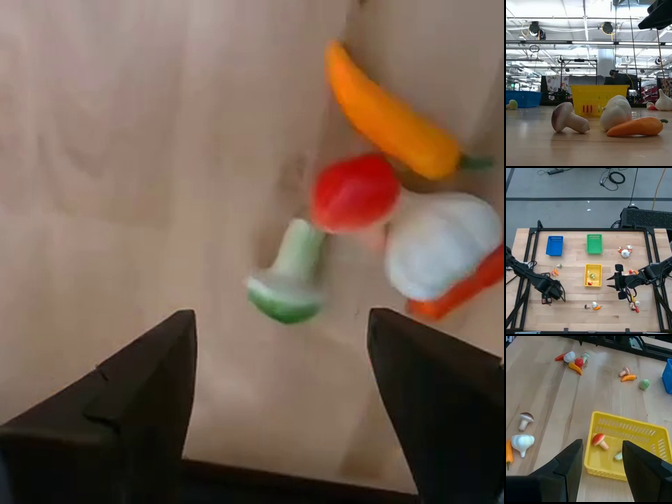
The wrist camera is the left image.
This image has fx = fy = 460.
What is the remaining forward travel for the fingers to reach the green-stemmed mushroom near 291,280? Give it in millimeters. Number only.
45

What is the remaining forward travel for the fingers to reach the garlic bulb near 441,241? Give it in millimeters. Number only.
29

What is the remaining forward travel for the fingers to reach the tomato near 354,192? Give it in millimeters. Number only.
35

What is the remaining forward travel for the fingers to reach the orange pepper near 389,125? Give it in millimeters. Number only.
41

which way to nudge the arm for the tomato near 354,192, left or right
right

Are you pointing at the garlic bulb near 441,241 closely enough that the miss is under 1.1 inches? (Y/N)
N

